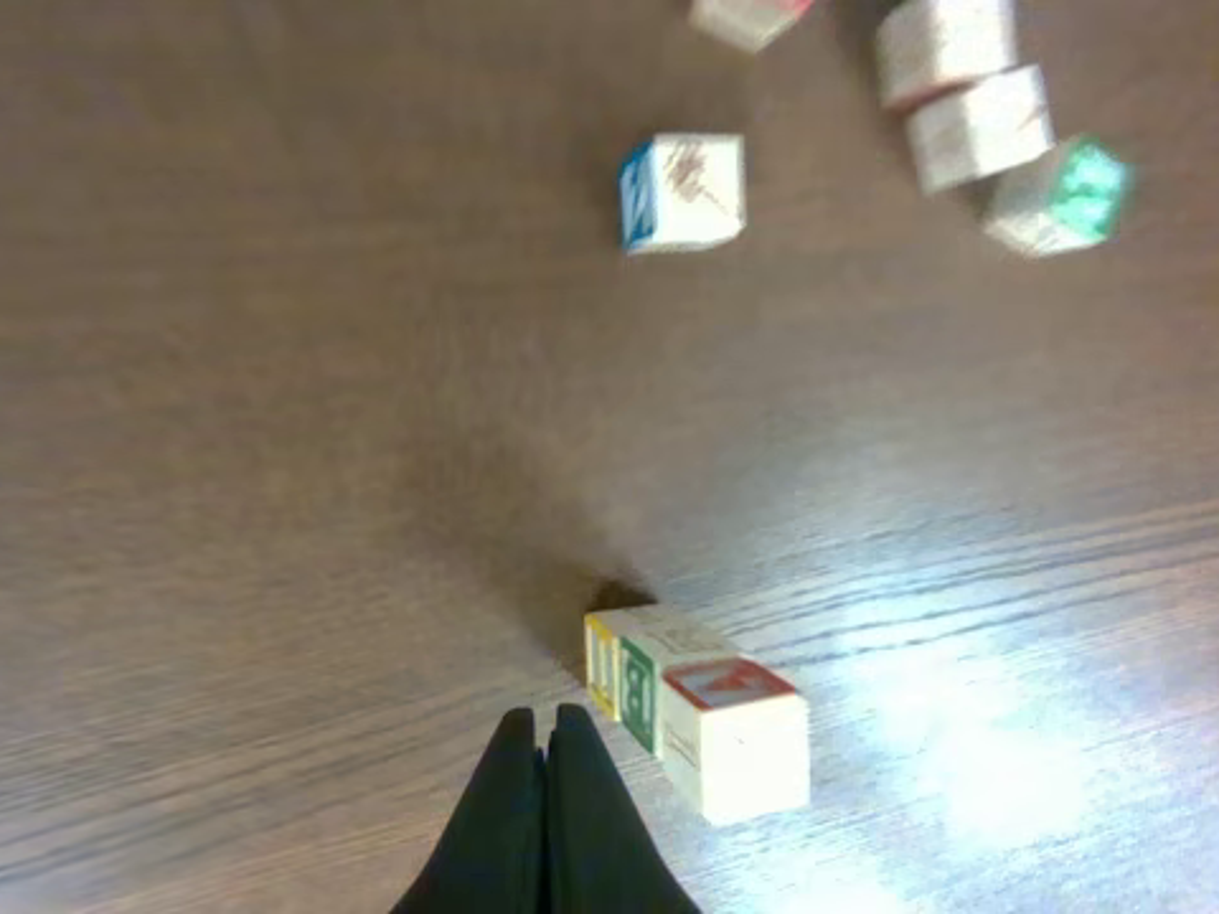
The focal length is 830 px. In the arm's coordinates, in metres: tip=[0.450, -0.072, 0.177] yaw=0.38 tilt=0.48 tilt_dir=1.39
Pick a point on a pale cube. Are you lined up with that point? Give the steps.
Pale cube: at (943, 36)
Spot straight below the gripper: (403, 527)
Gap right in the image: about 0.182 m
Gap up in the image: about 0.171 m
Image right, in the arm's axes = (cos(yaw), sin(yaw)) = (cos(0.38), sin(0.38)) = (0.929, 0.371)
Image up, in the arm's axes = (-sin(yaw), cos(yaw)) = (-0.371, 0.929)
Move = gap right * image right + gap up * image up = 0.182 * (0.929, 0.371) + 0.171 * (-0.371, 0.929) = (0.106, 0.226) m
Goal = tip + move = (0.450, -0.072) + (0.106, 0.226) = (0.556, 0.154) m
Length of the move = sqrt(0.106^2 + 0.226^2) = 0.250 m
Lined up (within 0.02 m)? 0.250 >= 0.02, so no
